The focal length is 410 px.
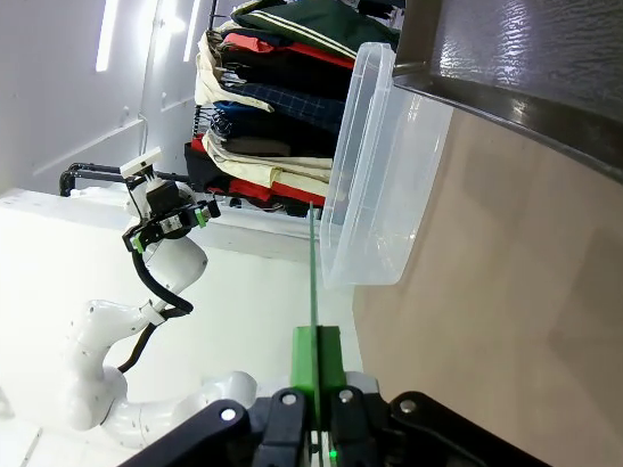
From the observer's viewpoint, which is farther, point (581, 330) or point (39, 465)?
point (39, 465)

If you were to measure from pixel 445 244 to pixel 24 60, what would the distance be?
2.384m

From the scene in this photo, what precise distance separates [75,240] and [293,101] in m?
1.226

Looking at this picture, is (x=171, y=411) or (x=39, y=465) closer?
(x=171, y=411)

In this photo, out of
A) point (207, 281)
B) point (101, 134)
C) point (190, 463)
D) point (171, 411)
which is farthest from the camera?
point (101, 134)

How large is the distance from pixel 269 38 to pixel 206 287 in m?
1.144

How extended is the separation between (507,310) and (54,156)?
2.864 meters

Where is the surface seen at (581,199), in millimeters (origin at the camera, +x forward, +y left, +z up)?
(228, -176, 22)

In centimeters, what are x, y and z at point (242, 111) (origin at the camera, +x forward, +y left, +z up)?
(171.6, 30.1, 53.2)

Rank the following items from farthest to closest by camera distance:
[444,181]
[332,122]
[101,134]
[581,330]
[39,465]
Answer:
[101,134]
[39,465]
[332,122]
[444,181]
[581,330]

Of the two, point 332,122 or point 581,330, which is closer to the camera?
point 581,330

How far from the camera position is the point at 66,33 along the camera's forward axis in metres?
2.088

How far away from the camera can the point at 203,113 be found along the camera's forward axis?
1.864m

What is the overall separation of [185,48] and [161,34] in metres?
1.031

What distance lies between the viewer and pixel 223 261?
5.997 ft

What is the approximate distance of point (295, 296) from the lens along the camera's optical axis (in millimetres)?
1904

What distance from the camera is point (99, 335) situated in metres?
0.754

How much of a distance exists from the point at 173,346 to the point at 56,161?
1.548 m

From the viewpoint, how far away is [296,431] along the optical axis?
0.093 m

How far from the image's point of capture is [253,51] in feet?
5.013

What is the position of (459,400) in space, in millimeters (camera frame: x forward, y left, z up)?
(339, -136, -153)

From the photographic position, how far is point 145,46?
3492 mm

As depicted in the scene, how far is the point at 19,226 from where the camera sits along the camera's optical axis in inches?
68.53
